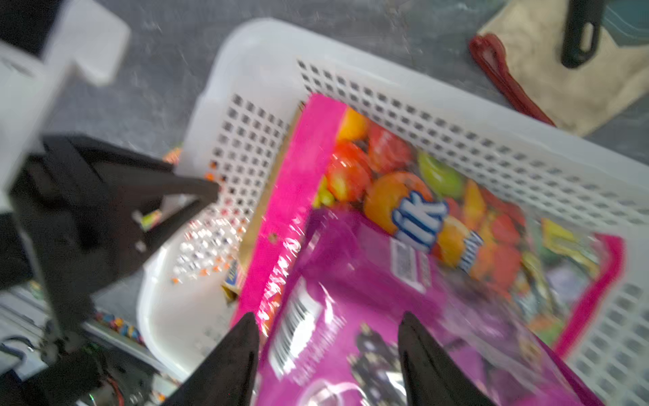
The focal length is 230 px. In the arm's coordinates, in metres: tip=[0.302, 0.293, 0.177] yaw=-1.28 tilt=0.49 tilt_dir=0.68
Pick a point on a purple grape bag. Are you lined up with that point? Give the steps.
Purple grape bag: at (352, 375)
Going straight down, the gripper lands at: (335, 302)
Gap right in the picture ≈ 0.009 m
Gap up in the picture ≈ -0.037 m
Picture right, in the arm's axes = (cos(yaw), sin(yaw)) = (cos(-1.28), sin(-1.28)) = (0.287, -0.958)
Picture up, in the arm's axes = (-sin(yaw), cos(yaw)) = (0.958, 0.287)
Move = gap right × picture right + gap up × picture up = 0.009 × (0.287, -0.958) + (-0.037) × (0.958, 0.287) = (-0.033, -0.019) m
New position = tip + move = (0.302, 0.293) + (-0.033, -0.019) = (0.269, 0.274) m
Length of the move = √((-0.033)² + (-0.019)²) = 0.038 m
Lined up (within 0.02 m)? 0.038 ≥ 0.02, so no
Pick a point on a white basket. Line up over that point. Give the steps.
White basket: at (546, 170)
Going straight down, the gripper lands at: (335, 302)
Gap right in the picture ≈ 0.118 m
Gap up in the picture ≈ 0.066 m
Picture right, in the arm's axes = (cos(yaw), sin(yaw)) = (cos(-1.28), sin(-1.28)) = (0.287, -0.958)
Picture up, in the arm's axes = (-sin(yaw), cos(yaw)) = (0.958, 0.287)
Move = gap right × picture right + gap up × picture up = 0.118 × (0.287, -0.958) + 0.066 × (0.958, 0.287) = (0.097, -0.094) m
New position = tip + move = (0.302, 0.293) + (0.097, -0.094) = (0.399, 0.199) m
Length of the move = √(0.097² + (-0.094)²) = 0.135 m
Lined up before moving (within 0.02 m)? 0.135 ≥ 0.02, so no
